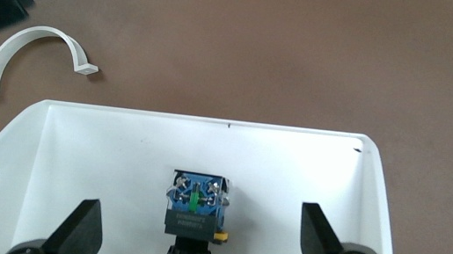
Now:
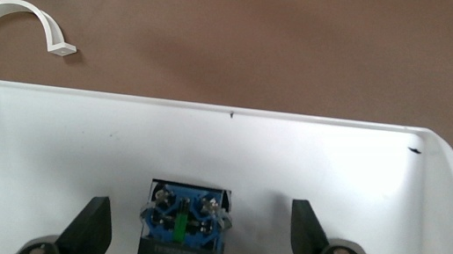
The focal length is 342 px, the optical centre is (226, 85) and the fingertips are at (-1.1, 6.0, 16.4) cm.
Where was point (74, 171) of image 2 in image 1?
[114, 168]
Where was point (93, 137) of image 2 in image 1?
[128, 143]
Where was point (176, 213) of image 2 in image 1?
[190, 192]
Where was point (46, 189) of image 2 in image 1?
[92, 182]
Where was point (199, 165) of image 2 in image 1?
[205, 163]
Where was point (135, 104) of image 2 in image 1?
[159, 118]
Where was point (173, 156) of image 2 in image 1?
[188, 154]
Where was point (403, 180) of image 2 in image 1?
[349, 173]
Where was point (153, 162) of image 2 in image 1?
[174, 159]
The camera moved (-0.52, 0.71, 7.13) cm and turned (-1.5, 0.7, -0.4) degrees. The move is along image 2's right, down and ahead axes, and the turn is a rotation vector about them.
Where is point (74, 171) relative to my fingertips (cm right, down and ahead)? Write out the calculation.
Match in image 1: (114, 168)
Lens distortion: small
Corrected for the turn = (114, 168) rotated by (1.5, -0.7, 0.4) degrees = (109, 158)
Shift in x = 109 − 74 = 35 px
Pixels from centre = 109 − 226 = -117 px
Depth = (focal length × move right − pixels from centre × move ahead) / shift = (342 × (-0.52) − (-117) × 7.13) / 35 = (-177.84 − (-834.21)) / 35 = 656.37 / 35 = 18.8 cm
Right of the camera = (x − centre x) × depth / focal length = (74 − 226) × 18.8 / 342 = -8.4 cm
Down from the camera = (y − centre y) × depth / focal length = (171 − 85) × 18.8 / 342 = 4.7 cm
From the fingertips = (right, down, depth) − fingertips = (-8.4, 4.7, 18.8) − (-1.1, 6.0, 16.4) = (-7.3, -1.3, 2.4) cm
Is that point where the fingertips would close? no
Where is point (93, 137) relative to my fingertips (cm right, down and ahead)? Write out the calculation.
Match in image 1: (128, 143)
Lens distortion: small
Corrected for the turn = (128, 143) rotated by (1.5, -0.7, 0.4) degrees = (123, 133)
Shift in x = 123 − 93 = 30 px
Pixels from centre = 123 − 226 = -103 px
Depth = (focal length × move right − pixels from centre × move ahead) / shift = (342 × (-0.52) − (-103) × 7.13) / 30 = (-177.84 − (-734.39)) / 30 = 556.55 / 30 = 18.6 cm
Right of the camera = (x − centre x) × depth / focal length = (93 − 226) × 18.6 / 342 = -7.2 cm
Down from the camera = (y − centre y) × depth / focal length = (137 − 85) × 18.6 / 342 = 2.8 cm
From the fingertips = (right, down, depth) − fingertips = (-7.2, 2.8, 18.6) − (-1.1, 6.0, 16.4) = (-6.1, -3.2, 2.2) cm
Is that point where the fingertips would close? no
